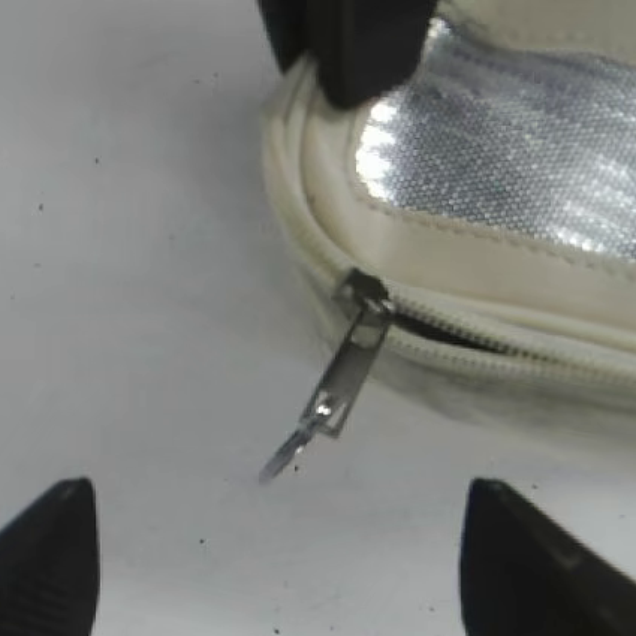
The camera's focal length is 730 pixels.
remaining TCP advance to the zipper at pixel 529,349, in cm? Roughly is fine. Moving straight along its axis, the tool tip reaches the level of the zipper at pixel 529,349 after 2 centimetres.
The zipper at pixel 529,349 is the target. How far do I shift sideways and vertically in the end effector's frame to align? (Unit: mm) Aligning the claw with the zipper at pixel 529,349 in gripper coordinates takes 45 millimetres to the right and 24 millimetres up.
